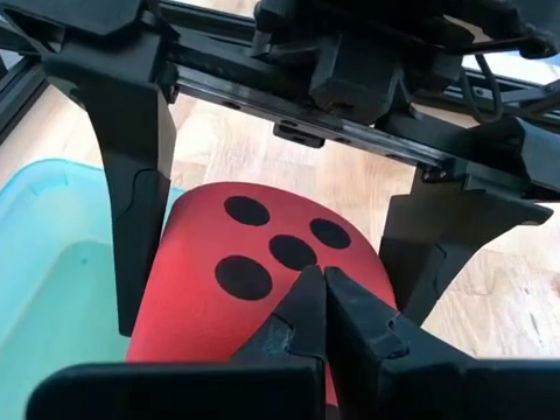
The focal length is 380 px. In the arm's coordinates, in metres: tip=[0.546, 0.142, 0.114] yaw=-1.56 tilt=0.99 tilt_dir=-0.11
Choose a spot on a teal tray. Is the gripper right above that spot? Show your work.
Teal tray: at (15, 310)
Going straight down, the gripper lands at: (272, 364)
Offset right in the image ≈ -0.122 m
Offset up in the image ≈ 0.016 m
Image right, in the arm's axes = (cos(yaw), sin(yaw)) = (cos(-1.56), sin(-1.56)) = (0.011, -1.000)
Image up, in the arm's axes = (-sin(yaw), cos(yaw)) = (1.000, 0.011)
Move = offset right · image right + offset up · image up = -0.122 · (0.011, -1.000) + 0.016 · (1.000, 0.011) = (0.015, 0.122) m
Goal = tip + move = (0.546, 0.142) + (0.015, 0.122) = (0.561, 0.264) m
Distance to move = √(0.015² + 0.122²) = 0.123 m
Lined up (within 0.02 m)? 0.123 ≥ 0.02, so no
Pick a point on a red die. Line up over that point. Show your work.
Red die: at (249, 232)
Going straight down, the gripper lands at: (272, 364)
Offset right in the image ≈ -0.022 m
Offset up in the image ≈ 0.016 m
Image right, in the arm's axes = (cos(yaw), sin(yaw)) = (cos(-1.56), sin(-1.56)) = (0.011, -1.000)
Image up, in the arm's axes = (-sin(yaw), cos(yaw)) = (1.000, 0.011)
Move = offset right · image right + offset up · image up = -0.022 · (0.011, -1.000) + 0.016 · (1.000, 0.011) = (0.016, 0.022) m
Goal = tip + move = (0.546, 0.142) + (0.016, 0.022) = (0.562, 0.164) m
Distance to move = √(0.016² + 0.022²) = 0.027 m
Lined up before moving (within 0.02 m)? 0.027 ≥ 0.02, so no
